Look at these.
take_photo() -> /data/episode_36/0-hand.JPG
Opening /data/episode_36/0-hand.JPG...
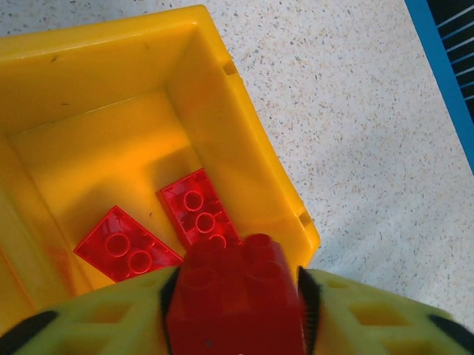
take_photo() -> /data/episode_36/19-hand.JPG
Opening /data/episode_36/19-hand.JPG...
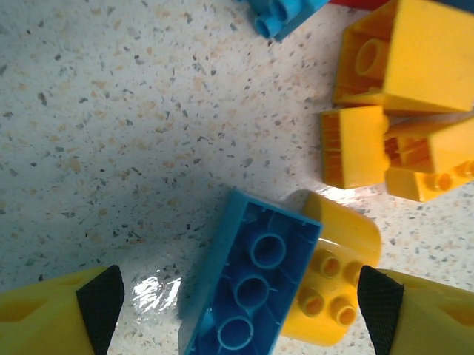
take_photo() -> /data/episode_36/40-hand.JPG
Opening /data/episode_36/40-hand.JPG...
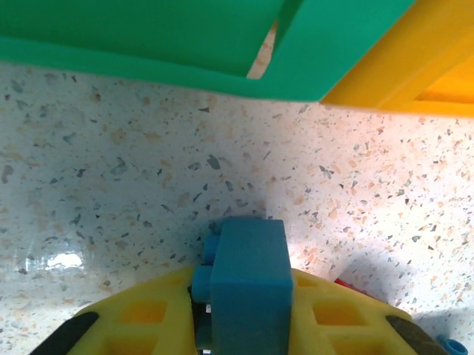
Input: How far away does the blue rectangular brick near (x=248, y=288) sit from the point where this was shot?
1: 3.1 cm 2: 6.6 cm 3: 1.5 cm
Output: 2
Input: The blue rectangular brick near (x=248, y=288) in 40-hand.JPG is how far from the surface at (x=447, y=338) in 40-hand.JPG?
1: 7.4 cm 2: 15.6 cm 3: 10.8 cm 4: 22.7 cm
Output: 2
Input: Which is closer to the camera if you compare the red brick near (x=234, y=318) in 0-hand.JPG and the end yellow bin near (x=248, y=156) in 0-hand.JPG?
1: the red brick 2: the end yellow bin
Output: 1
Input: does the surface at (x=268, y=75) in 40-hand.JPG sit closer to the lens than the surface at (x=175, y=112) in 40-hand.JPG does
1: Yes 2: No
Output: 1
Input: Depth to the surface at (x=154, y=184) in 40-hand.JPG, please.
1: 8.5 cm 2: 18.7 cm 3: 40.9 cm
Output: 1
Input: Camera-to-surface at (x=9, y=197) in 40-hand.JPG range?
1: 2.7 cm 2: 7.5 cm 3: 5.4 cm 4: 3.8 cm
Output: 2
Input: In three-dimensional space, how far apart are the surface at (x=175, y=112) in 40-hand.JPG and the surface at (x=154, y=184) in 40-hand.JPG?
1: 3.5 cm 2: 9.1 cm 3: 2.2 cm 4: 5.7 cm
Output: 3
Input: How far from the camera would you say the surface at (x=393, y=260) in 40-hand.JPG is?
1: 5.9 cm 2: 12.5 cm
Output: 2
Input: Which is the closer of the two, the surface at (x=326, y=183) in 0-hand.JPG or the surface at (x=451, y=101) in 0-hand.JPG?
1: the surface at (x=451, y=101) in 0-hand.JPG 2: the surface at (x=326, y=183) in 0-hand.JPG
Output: 2
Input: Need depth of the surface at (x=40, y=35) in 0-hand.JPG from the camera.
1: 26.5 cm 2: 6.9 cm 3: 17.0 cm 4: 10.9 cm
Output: 4
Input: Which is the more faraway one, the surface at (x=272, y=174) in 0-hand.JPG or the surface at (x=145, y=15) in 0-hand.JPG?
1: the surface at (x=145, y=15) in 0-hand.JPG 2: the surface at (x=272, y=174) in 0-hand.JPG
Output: 2
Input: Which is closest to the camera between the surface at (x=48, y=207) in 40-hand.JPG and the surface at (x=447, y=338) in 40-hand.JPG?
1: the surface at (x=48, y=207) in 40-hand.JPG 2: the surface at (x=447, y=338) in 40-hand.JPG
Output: 1
